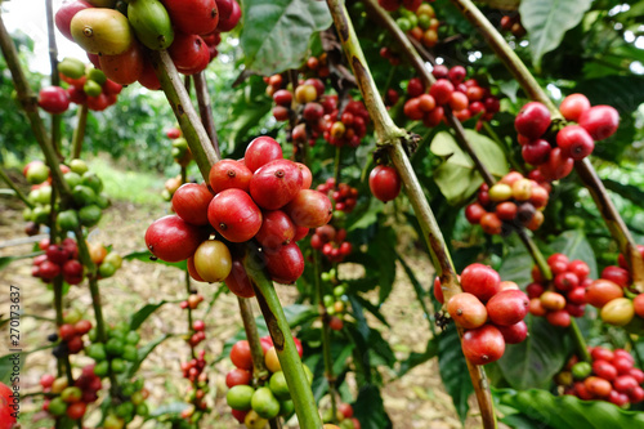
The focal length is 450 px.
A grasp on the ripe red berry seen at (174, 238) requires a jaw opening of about 1.6 cm.
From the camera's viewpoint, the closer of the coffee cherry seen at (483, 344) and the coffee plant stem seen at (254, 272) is the coffee plant stem.
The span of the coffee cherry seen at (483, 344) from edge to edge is 1.4 cm.
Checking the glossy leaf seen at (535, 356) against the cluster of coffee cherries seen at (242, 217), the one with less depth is the cluster of coffee cherries.
